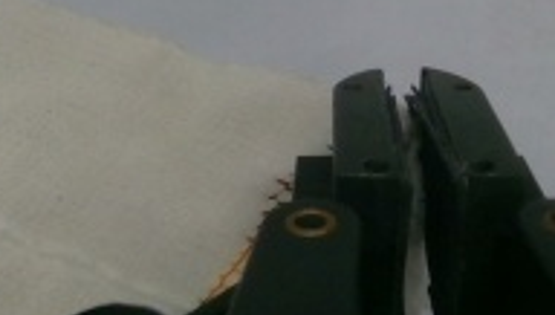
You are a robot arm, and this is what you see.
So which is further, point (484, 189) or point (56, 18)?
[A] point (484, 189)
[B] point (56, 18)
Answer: B
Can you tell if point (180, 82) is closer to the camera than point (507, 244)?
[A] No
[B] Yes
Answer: A
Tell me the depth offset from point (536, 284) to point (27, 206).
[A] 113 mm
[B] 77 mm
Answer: B
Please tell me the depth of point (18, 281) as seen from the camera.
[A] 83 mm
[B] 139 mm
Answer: B
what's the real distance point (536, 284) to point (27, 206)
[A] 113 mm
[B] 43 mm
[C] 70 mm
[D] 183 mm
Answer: A
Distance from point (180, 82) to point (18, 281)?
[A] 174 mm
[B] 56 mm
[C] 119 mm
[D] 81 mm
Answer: B
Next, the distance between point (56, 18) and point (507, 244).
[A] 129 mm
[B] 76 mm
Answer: A
